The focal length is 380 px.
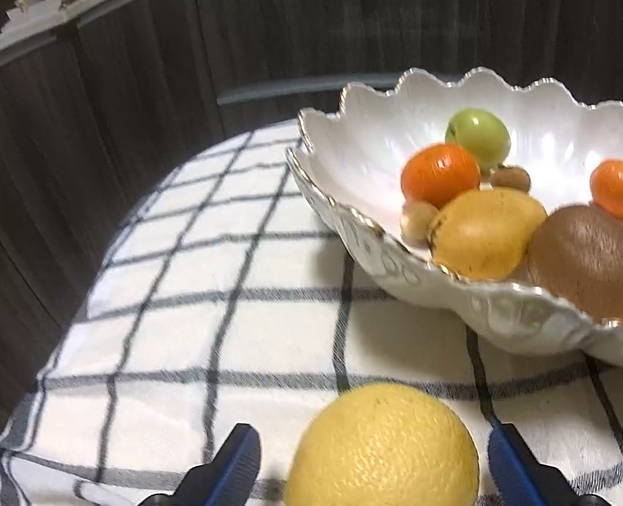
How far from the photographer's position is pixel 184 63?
80.7cm

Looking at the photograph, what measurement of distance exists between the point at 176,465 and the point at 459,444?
0.115m

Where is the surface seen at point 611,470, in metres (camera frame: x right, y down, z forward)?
(0.117, 0.081, 0.096)

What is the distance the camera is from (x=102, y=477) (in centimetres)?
13.2

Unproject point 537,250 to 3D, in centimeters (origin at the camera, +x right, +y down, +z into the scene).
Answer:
(9.8, -0.5, 14.7)

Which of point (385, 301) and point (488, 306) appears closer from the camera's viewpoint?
point (488, 306)

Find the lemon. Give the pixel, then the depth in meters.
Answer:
(381,481), 0.077 meters

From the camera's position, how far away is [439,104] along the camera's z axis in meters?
0.285

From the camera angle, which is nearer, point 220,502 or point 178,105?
point 220,502

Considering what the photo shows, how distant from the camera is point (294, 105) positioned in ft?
2.807

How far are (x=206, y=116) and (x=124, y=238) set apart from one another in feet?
2.317

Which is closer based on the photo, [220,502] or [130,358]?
[220,502]

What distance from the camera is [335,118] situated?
243mm

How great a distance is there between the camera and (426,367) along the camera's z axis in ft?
0.505

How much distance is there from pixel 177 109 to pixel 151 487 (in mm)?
935

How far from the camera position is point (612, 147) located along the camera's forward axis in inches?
9.16

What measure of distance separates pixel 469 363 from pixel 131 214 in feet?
0.973

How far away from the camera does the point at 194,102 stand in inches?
34.36
